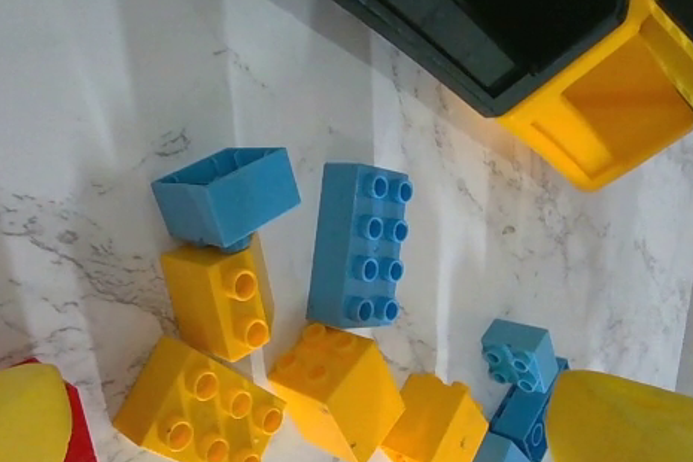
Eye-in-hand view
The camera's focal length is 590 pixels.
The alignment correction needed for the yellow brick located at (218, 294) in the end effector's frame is 2.7 centimetres to the left and 3.1 centimetres down.
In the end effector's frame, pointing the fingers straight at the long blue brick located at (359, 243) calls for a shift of 1.9 centimetres to the right and 4.8 centimetres down.
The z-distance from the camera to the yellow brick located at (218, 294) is 17.1 centimetres.
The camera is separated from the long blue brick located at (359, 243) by 22.6 centimetres.
